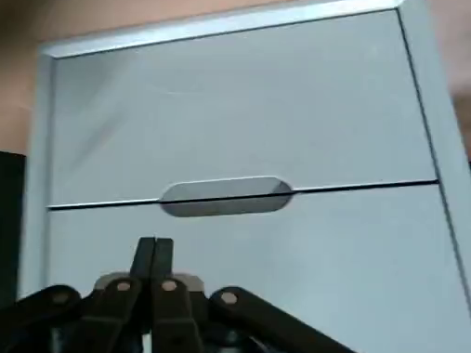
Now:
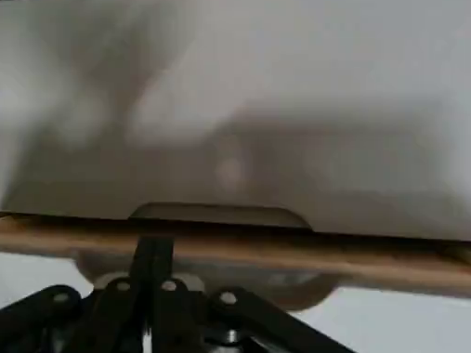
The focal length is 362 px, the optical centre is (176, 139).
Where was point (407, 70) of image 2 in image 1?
[351, 79]
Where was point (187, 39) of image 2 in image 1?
[197, 74]
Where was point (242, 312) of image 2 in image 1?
on the gripper
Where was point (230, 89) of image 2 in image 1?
[231, 104]
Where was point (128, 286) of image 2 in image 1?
on the gripper
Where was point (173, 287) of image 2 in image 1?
on the gripper
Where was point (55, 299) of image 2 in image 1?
on the gripper
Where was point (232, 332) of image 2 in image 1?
on the gripper
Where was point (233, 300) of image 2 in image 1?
on the gripper
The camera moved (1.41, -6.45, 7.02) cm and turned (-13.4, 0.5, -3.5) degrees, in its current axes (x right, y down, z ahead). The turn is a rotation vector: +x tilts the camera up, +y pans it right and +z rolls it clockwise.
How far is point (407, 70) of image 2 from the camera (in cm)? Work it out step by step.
Match in image 1: (351, 79)
Lens distortion: small
Corrected for the turn = (351, 79) rotated by (13.4, -0.5, 3.5) degrees = (365, -1)
Disparity in y = -1 - 70 = -71 px
Pixels from centre = -1 - 139 = -140 px
Depth = (focal length * move down - pixels from centre * move ahead) / disparity = (362 * (-6.45) - (-140) * 7.02) / (-71) = (-2334.9 - (-982.8)) / (-71) = -1352.1 / (-71) = 19.0 cm
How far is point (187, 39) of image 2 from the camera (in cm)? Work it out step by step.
Match in image 1: (197, 74)
Lens distortion: small
Corrected for the turn = (197, 74) rotated by (13.4, -0.5, 3.5) degrees = (202, -17)
Disparity in y = -17 - 39 = -56 px
Pixels from centre = -17 - 139 = -156 px
Depth = (focal length * move down - pixels from centre * move ahead) / disparity = (362 * (-6.45) - (-156) * 7.02) / (-56) = (-2334.9 - (-1095.12)) / (-56) = -1239.78 / (-56) = 22.1 cm
